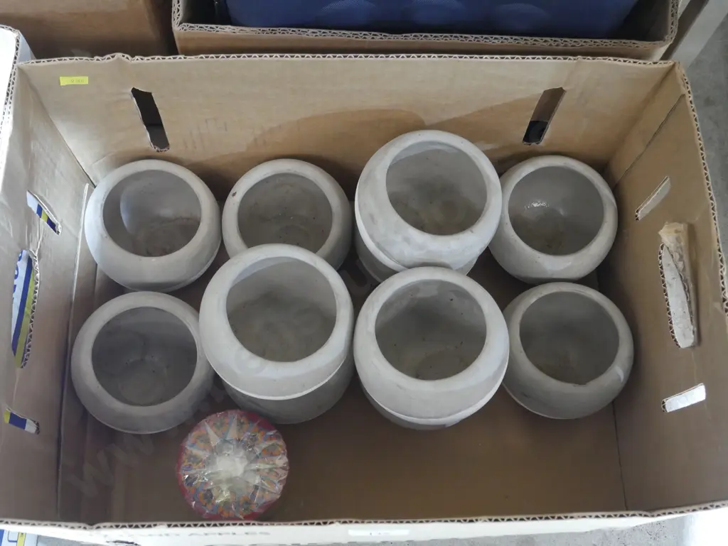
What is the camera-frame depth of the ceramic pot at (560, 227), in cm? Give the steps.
Opposite edges: (492, 239), (615, 238)
Actual size across the view ≈ 11.4 cm
Apparent size = √((615 - 492)² + (239 - 238)²) = 123 px
Focal length ≈ 840 px
Depth = focal length × actual size / apparent size = 840 × 11.4 / 123 = 77.9 cm
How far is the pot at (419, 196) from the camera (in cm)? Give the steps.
Opposite edges: (428, 129), (428, 265)
Actual size across the view ≈ 11.9 cm
Apparent size = 265 - 129 = 136 px
Depth = focal length × actual size / apparent size = 840 × 11.9 / 136 = 73.5 cm
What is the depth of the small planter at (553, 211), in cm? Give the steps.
Opposite edges: (493, 235), (616, 235)
Actual size across the view ≈ 11.4 cm
Apparent size = 616 - 493 = 123 px
Depth = focal length × actual size / apparent size = 840 × 11.4 / 123 = 77.9 cm
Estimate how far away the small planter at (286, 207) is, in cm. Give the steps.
Opposite edges: (222, 214), (351, 214)
Actual size across the view ≈ 11.9 cm
Apparent size = 351 - 222 = 129 px
Depth = focal length × actual size / apparent size = 840 × 11.9 / 129 = 77.5 cm
